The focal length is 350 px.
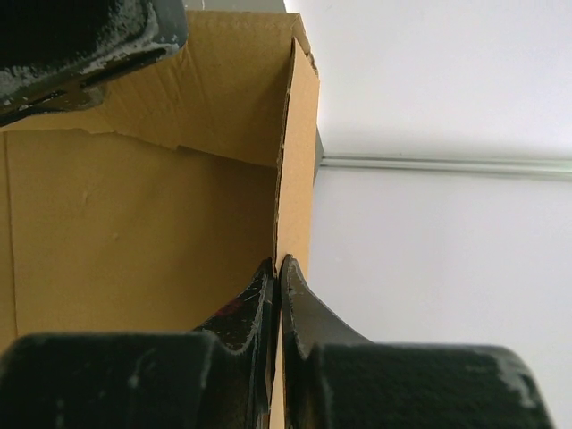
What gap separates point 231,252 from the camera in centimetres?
19.7

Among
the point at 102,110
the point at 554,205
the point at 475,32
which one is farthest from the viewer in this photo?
the point at 554,205

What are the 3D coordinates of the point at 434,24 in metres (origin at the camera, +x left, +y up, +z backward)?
(-0.225, 0.292, -0.523)

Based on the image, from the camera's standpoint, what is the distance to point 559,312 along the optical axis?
548 mm

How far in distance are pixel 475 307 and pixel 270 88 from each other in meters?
0.58

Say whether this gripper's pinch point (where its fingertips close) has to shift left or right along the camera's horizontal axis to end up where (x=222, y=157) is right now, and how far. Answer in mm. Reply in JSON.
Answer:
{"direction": "left", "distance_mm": 32}

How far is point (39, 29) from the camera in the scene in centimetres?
6.2

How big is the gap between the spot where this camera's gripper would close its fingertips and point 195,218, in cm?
7.2

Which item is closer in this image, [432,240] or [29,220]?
[29,220]

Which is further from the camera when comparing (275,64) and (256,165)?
(256,165)

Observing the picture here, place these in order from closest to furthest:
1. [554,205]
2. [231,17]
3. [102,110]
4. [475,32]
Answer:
[231,17] → [102,110] → [475,32] → [554,205]

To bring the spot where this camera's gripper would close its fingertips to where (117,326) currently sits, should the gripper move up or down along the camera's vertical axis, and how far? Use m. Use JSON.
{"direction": "down", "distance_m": 0.044}

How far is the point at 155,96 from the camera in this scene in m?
0.17

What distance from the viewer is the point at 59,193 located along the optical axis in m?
0.20

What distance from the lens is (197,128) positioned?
18.1 centimetres

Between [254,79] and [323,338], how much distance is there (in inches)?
4.37

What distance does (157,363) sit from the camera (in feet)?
0.10

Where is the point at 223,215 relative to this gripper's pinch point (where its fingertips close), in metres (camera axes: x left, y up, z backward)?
(0.031, 0.021, -0.049)

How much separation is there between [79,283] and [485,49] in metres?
0.62

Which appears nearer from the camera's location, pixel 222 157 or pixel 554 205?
pixel 222 157

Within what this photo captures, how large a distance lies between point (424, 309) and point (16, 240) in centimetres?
58.3

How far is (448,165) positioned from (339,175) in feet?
0.77

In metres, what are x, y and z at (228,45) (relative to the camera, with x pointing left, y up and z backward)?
(0.022, 0.065, -0.132)

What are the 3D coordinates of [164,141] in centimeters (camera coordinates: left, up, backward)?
(6.9, 4.3, -19.8)

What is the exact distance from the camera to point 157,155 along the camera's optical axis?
20.1 centimetres

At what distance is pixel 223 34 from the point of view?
128mm

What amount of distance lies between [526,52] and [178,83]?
0.58m
